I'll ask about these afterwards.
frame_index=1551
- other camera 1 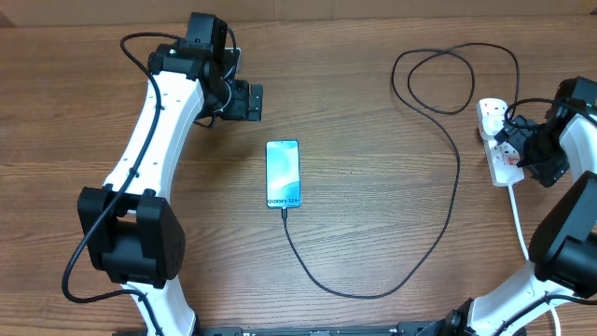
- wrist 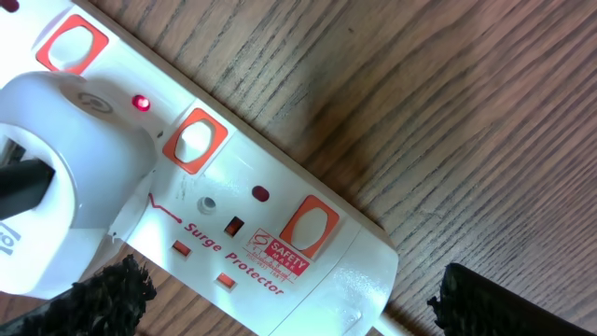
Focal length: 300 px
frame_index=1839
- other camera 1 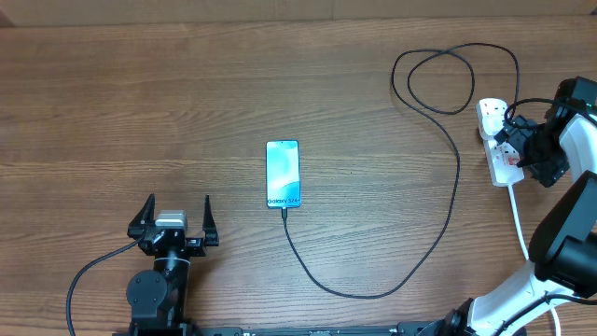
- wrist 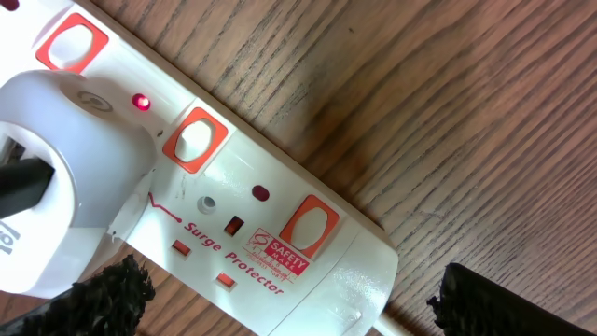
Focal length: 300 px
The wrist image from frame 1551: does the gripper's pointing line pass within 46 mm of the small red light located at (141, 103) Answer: No
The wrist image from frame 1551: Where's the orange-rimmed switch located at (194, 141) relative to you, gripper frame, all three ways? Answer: Left 38 mm; up 33 mm; forward 35 mm
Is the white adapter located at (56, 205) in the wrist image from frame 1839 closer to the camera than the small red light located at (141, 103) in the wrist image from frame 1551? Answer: Yes
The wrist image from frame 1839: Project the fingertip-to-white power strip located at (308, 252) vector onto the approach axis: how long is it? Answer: Roughly 22 mm
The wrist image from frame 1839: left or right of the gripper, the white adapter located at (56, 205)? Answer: Left
